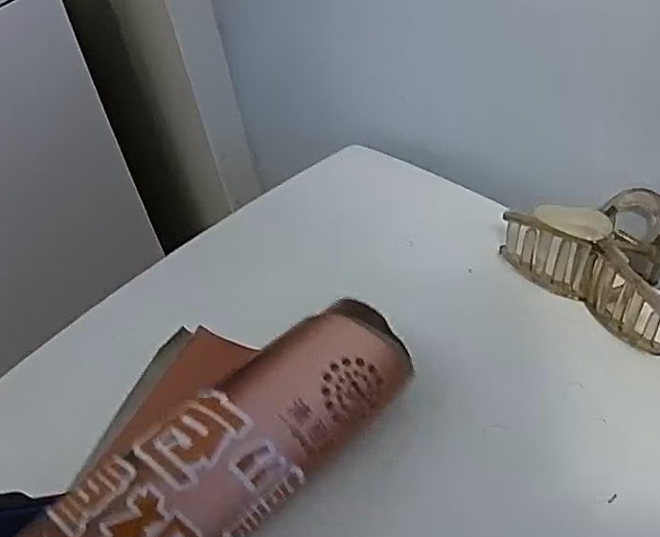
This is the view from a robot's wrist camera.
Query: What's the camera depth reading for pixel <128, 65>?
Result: 15.7 in.
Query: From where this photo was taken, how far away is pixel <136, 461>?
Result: 5.7 in.
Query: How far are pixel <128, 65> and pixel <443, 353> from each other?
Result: 12.7 in.
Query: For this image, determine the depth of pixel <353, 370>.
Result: 6.6 in.
